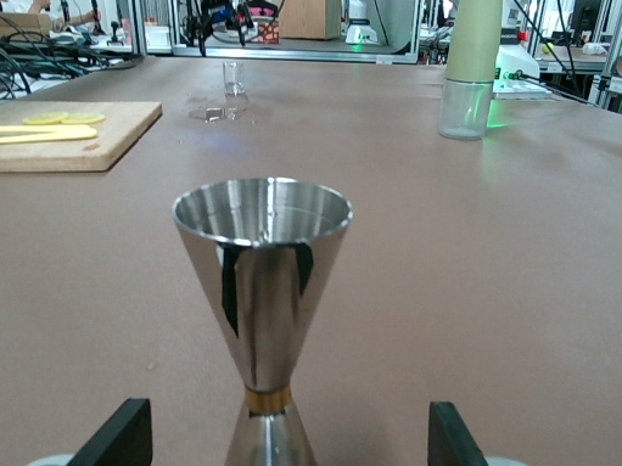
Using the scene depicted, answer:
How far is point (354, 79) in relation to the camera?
4.317 feet

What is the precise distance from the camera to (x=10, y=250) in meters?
0.339

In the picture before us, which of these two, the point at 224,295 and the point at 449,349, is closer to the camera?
the point at 224,295

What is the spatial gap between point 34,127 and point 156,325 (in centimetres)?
43.6

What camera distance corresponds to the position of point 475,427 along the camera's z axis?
0.201 metres

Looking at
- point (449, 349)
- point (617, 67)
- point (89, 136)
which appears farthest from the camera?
point (617, 67)

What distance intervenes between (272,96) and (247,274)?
0.941 metres

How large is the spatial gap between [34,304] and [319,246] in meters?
0.235

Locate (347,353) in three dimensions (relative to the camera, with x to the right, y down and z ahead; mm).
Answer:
(19, 62, 244)

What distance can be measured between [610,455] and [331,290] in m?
0.166

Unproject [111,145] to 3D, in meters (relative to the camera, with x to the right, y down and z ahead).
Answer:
(-0.228, -0.100, 0.542)

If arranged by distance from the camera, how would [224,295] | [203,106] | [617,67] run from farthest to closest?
[617,67], [203,106], [224,295]

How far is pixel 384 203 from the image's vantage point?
0.445m

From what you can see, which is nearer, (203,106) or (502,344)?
(502,344)

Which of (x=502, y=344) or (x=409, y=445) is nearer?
(x=409, y=445)

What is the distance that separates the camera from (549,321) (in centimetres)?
27.4

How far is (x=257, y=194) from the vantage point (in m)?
0.146

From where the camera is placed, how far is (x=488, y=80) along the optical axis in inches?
26.48

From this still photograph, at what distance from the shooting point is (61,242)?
1.154 feet

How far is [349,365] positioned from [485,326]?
8.8 centimetres

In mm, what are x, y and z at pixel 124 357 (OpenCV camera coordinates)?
(-93, 62, 238)

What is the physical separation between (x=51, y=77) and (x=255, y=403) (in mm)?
1295

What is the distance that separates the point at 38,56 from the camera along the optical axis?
1.372 metres
